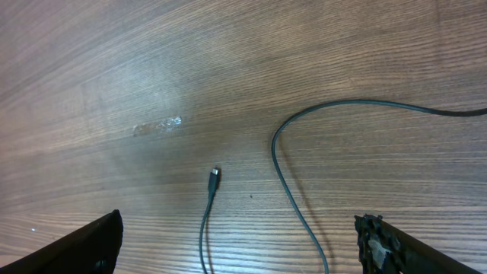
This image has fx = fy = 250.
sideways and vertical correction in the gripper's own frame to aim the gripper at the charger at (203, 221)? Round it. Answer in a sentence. The gripper should go 2 inches to the left and 7 inches down.
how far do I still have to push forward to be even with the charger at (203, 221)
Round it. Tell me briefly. Roughly 7 inches.
